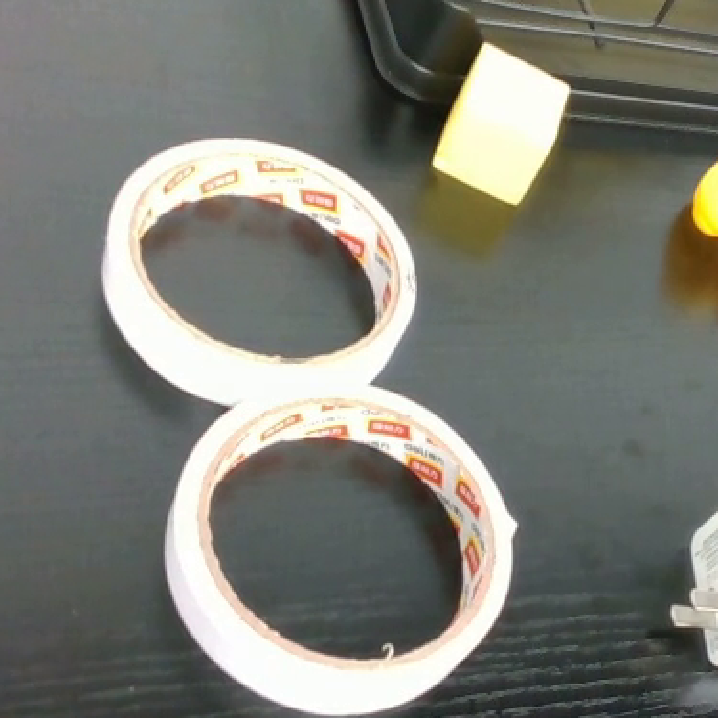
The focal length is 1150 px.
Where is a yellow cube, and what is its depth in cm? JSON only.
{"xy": [498, 134], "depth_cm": 43.8}
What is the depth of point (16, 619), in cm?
29.9
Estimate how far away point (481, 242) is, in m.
0.441
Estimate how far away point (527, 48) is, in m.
0.487
